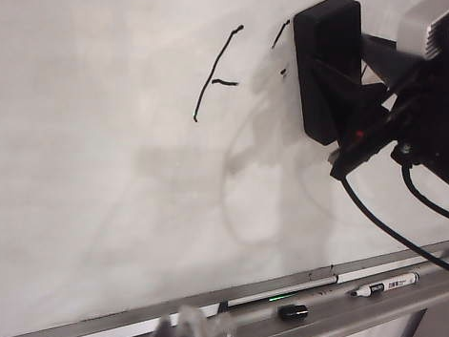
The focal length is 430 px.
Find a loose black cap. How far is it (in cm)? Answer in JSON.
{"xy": [294, 311], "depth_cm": 52.8}
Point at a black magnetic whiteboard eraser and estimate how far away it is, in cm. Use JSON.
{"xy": [334, 34], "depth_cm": 34.6}
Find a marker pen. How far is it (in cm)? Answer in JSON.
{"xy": [382, 284], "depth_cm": 61.0}
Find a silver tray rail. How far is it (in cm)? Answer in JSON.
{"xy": [350, 313], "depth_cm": 55.8}
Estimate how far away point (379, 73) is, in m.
0.334
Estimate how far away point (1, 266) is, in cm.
34.0
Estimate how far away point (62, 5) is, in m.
0.270
